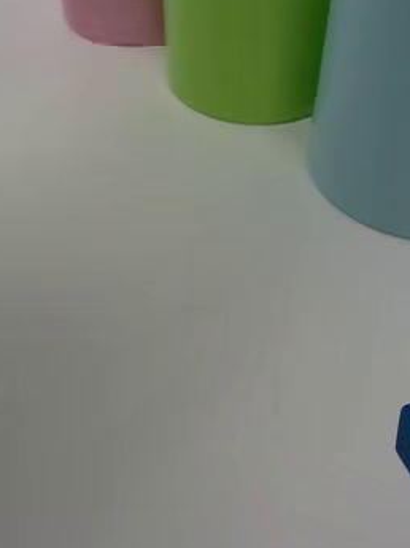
Which is nearer to the camera, would you say: the point at 223,436 or the point at 263,313?
the point at 223,436

How far is the point at 290,445 to the point at 97,347? Report lengths in millimeters.
115 millimeters

Compute the depth of the point at 290,445 in camera coordinates. Report lengths in millimeters.
311 millimeters

